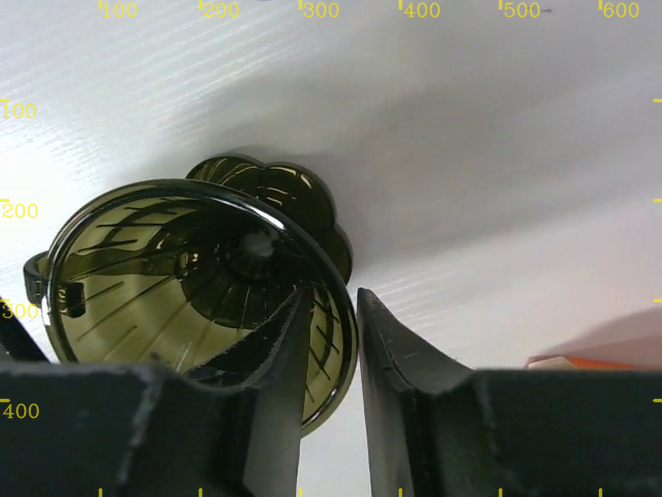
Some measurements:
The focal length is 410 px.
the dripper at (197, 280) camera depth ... 19 centimetres
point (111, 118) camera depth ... 19 centimetres
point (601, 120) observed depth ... 17 centimetres
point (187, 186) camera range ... 12 centimetres
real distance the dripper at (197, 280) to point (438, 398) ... 17 centimetres
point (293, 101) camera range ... 18 centimetres
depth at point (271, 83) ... 18 centimetres
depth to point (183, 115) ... 18 centimetres
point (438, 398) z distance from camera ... 4 centimetres
